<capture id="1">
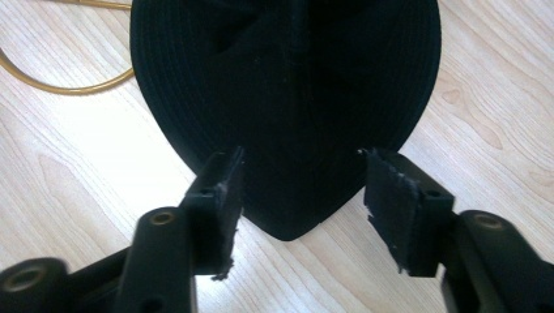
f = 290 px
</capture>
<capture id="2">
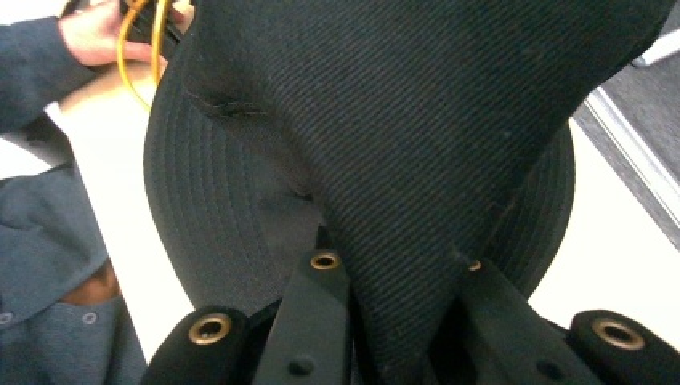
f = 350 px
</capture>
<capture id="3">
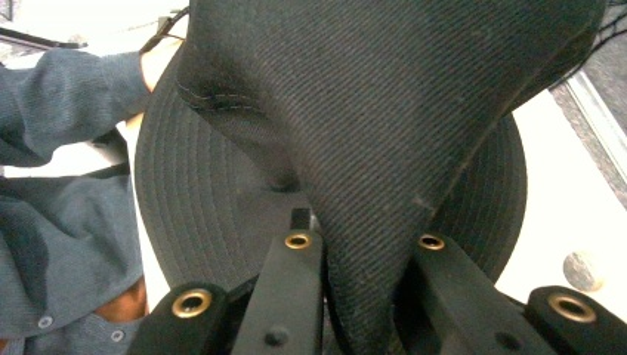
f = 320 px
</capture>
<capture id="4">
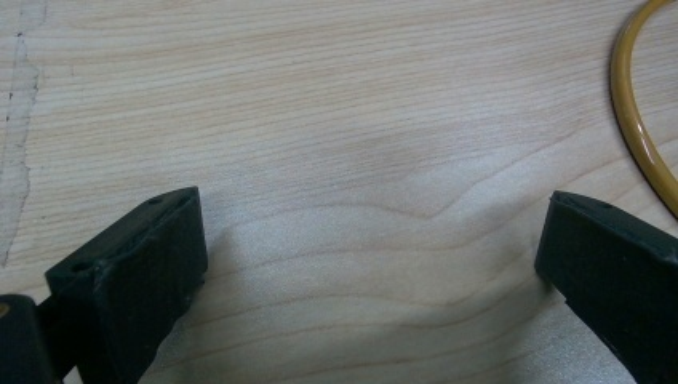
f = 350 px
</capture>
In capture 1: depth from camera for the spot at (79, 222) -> 0.222 m.
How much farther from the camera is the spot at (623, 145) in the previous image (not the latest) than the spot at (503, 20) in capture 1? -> 0.166 m.
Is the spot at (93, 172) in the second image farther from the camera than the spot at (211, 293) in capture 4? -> Yes.
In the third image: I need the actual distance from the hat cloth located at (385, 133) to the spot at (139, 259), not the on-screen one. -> 0.450 m.
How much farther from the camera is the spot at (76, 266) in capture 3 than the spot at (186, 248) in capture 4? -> 0.300 m.
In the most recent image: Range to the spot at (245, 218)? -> 0.134 m.
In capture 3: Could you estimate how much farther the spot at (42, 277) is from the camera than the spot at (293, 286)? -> 0.308 m.
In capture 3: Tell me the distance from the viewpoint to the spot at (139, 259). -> 0.422 m.
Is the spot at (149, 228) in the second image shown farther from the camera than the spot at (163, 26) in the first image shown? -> Yes.
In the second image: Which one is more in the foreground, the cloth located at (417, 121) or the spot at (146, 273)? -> The cloth located at (417, 121).
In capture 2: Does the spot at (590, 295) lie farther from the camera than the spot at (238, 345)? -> Yes.
